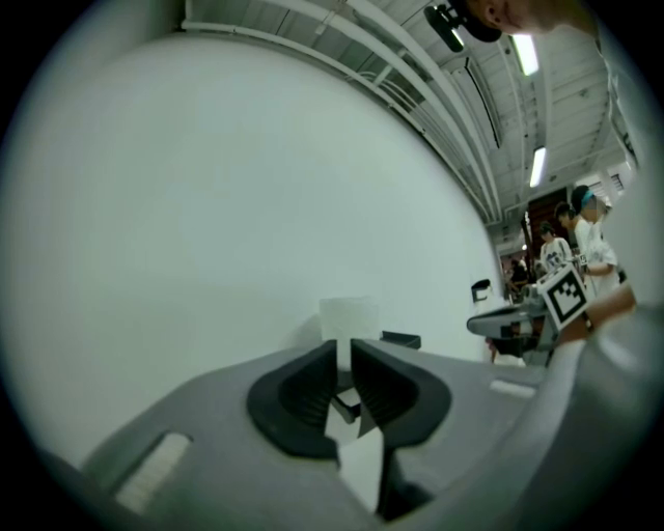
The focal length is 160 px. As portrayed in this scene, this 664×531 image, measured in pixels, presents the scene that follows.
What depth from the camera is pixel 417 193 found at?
0.688 metres

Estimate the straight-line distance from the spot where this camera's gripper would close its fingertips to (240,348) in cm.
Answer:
18.1

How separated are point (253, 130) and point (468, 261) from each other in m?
1.426

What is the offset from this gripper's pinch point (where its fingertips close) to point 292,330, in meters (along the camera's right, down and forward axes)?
(-0.083, 0.055, 0.128)

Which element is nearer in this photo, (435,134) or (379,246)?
(379,246)

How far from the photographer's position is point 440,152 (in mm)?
1264

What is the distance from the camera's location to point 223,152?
21.2cm

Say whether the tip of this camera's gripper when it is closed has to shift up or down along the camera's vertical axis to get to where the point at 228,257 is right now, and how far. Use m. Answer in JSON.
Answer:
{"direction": "up", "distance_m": 0.063}

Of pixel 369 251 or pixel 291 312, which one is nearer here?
pixel 291 312

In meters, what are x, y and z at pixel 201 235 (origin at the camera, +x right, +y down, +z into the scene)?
(-0.196, -0.040, 0.181)

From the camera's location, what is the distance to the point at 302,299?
0.864 feet

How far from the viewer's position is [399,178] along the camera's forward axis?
610 mm

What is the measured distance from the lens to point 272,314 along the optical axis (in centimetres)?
22.6

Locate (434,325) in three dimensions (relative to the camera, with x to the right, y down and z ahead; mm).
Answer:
(369, 237, 525)

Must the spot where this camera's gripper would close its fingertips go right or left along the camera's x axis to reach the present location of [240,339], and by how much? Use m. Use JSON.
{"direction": "left", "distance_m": 0.149}

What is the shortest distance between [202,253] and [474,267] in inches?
65.28

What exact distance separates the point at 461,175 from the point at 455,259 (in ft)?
5.632

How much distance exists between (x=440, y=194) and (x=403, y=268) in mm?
855

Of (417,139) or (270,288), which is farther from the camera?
(417,139)

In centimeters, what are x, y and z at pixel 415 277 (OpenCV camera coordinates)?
(26.4, 4.6, 50.1)

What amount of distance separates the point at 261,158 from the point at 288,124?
165mm

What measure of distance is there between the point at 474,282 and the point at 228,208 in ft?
4.979

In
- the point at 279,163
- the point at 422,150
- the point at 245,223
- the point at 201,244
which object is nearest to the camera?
the point at 201,244

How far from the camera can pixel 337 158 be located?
402mm

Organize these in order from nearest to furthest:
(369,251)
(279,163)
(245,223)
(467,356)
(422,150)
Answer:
(245,223)
(279,163)
(369,251)
(467,356)
(422,150)

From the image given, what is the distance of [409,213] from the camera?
1.887 feet

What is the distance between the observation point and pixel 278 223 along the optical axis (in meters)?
0.263
